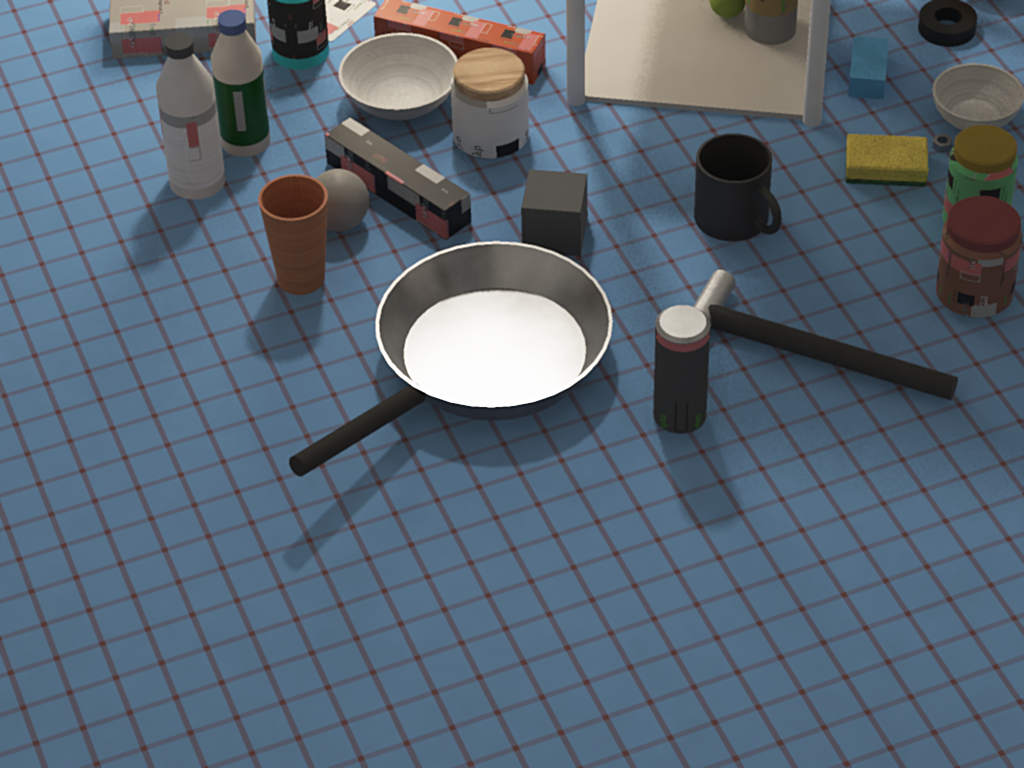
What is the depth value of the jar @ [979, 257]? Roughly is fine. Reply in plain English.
Maybe 2.8 metres.
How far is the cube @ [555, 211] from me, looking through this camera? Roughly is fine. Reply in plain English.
About 2.9 metres from the camera.
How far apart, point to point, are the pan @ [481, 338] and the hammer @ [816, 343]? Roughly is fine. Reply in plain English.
They're about 0.3 metres apart.
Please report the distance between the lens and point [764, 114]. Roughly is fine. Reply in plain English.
Maybe 3.1 metres.
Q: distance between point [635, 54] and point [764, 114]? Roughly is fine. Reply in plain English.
About 0.2 metres.
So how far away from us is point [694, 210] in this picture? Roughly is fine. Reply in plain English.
Its depth is about 2.9 metres.
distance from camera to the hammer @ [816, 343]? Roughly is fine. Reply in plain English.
Its depth is about 2.8 metres.
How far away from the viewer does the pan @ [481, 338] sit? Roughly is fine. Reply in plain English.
Close to 2.8 metres.
